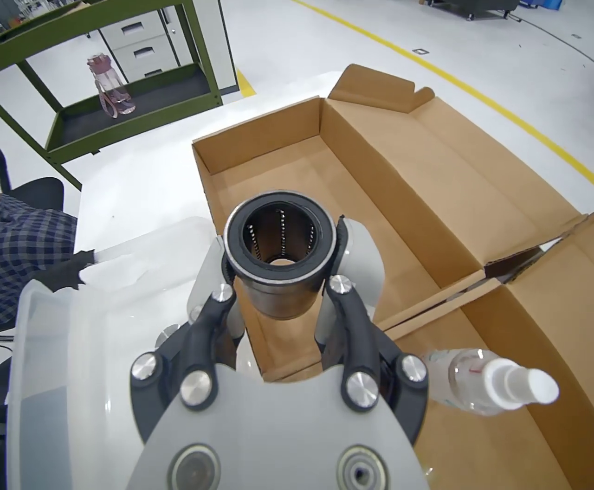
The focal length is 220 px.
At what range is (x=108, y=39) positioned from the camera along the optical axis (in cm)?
137.5

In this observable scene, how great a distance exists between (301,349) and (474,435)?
17.2 cm

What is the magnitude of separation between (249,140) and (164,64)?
6.267ft

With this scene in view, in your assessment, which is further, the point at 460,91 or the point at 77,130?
the point at 460,91

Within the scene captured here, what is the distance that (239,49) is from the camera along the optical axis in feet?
6.97

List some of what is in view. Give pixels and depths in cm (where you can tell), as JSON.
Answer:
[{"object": "green shelf", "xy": [138, 101], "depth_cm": 93.2}, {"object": "small clear spray bottle", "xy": [482, 383]}, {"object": "black cylindrical bearing", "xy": [278, 253]}]

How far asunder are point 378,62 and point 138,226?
2.22 metres

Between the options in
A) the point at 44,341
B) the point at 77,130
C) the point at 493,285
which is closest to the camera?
the point at 493,285

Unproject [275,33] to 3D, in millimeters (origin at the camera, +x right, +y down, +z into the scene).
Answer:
(-88, -2201, 2267)

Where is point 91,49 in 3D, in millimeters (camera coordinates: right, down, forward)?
(-2416, -2390, 2564)

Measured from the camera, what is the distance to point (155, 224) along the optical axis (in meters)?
0.34

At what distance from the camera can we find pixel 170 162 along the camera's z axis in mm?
409

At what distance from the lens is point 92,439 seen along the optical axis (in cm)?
21.4

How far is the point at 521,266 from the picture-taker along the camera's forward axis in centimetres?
16.6

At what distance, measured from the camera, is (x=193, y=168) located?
39.1 centimetres

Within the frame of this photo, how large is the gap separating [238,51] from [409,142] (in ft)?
8.32

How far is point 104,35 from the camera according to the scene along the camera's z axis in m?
1.35

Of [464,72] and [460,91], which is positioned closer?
[460,91]
